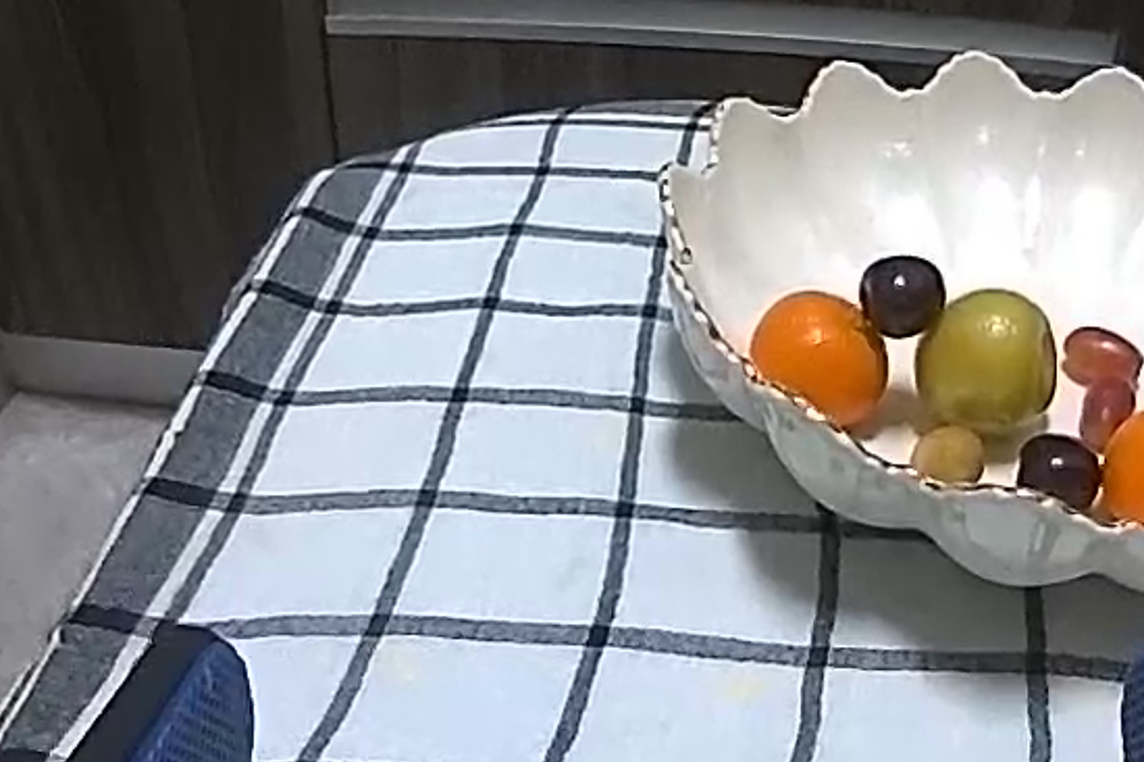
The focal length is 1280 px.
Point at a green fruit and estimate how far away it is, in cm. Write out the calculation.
Pixel: (984, 371)
Opposite edges: (986, 290), (986, 436)
Span in the image = 436 - 290 = 146 px
Physical span ≈ 4.6 cm
Distance = focal length × physical span / span in the image = 1280 × 4.6 / 146 = 40.3 cm
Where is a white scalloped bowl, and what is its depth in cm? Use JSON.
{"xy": [1111, 211], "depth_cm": 50.9}
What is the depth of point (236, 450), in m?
0.39
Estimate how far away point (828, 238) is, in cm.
49.3
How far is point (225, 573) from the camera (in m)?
0.35
